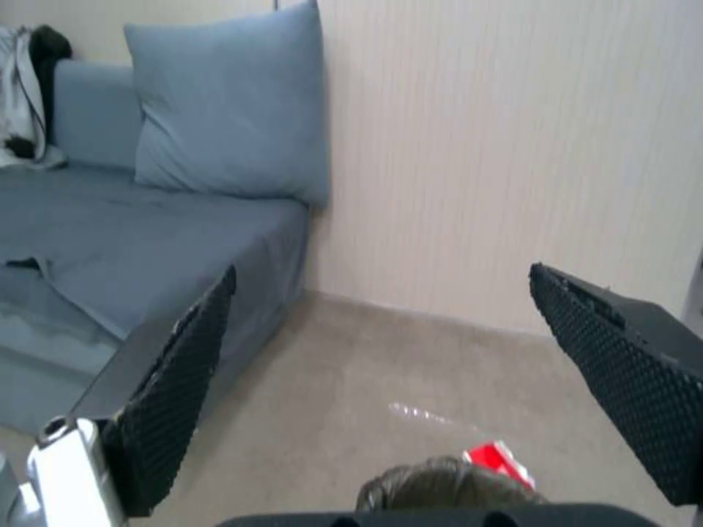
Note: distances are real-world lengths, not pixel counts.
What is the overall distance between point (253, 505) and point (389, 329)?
64.1 cm

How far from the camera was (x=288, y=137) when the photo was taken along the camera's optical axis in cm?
109.8

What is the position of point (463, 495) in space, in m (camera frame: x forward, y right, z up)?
(0.409, 0.130, -0.191)

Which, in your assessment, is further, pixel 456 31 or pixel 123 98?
pixel 123 98

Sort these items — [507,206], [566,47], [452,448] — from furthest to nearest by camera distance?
[507,206] > [566,47] > [452,448]

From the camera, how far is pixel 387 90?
1116 millimetres

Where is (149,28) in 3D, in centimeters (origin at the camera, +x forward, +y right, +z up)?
(111.8, -62.6, 57.1)

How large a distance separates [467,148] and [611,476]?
0.731 meters

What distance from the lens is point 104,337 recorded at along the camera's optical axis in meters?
0.537

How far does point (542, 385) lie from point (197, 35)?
1.280m

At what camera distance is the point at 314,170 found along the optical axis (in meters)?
1.153

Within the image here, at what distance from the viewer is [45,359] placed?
0.605 meters

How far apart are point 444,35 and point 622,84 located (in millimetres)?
486

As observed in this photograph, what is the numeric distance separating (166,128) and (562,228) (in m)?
1.248

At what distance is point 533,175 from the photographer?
3.559ft

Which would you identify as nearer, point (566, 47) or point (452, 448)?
point (452, 448)

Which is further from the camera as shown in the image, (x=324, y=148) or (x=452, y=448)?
(x=324, y=148)

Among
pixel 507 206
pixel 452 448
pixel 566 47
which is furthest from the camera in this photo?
pixel 507 206

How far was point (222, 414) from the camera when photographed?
0.850 m

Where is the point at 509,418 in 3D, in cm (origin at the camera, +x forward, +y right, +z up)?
(91.2, 40.5, -28.0)

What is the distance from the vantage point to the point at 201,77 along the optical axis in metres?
1.083

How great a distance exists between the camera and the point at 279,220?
102.1cm

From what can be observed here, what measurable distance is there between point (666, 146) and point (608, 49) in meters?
0.262
